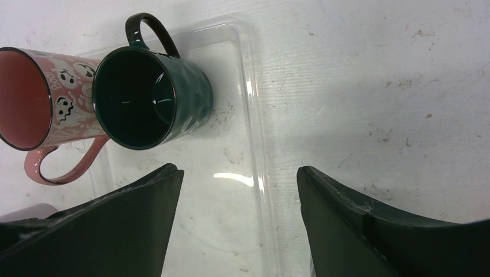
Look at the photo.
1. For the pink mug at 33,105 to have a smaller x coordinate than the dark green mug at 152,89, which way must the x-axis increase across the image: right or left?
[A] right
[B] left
A
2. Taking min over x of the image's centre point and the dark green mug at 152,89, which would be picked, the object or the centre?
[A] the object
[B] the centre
A
